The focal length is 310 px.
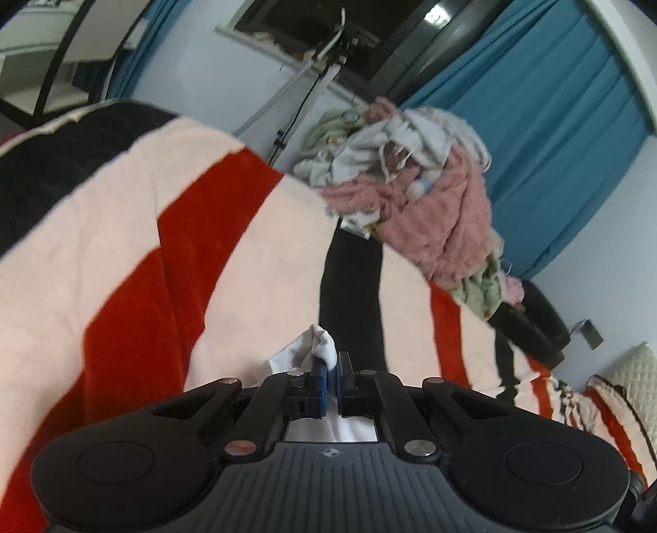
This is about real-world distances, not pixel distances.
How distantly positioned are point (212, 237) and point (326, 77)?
99.4 centimetres

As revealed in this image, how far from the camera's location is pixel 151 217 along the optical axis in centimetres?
22.9

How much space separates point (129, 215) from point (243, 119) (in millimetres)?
1306

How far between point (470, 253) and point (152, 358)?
1132 millimetres

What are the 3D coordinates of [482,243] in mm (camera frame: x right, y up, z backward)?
(599, 179, -1109)

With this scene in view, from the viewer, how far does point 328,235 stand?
0.44 metres

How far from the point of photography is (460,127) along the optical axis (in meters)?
1.06

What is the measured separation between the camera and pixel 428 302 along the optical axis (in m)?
0.49

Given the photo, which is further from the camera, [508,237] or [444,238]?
[508,237]

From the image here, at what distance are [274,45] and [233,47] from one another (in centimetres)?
19.9

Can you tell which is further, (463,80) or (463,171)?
(463,80)

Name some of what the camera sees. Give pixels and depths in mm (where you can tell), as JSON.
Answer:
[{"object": "white garment", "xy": [316, 342]}, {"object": "striped blanket", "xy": [123, 230], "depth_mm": 201}, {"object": "blue curtain", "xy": [534, 135], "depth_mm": 1255}]

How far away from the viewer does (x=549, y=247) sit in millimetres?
1653

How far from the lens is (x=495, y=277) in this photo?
4.052ft

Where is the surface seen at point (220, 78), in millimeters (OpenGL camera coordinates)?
(-531, 1001, -1133)

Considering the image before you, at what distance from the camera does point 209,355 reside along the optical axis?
0.20 meters

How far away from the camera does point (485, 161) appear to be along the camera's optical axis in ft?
3.50

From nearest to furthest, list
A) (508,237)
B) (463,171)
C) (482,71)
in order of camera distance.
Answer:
1. (463,171)
2. (482,71)
3. (508,237)
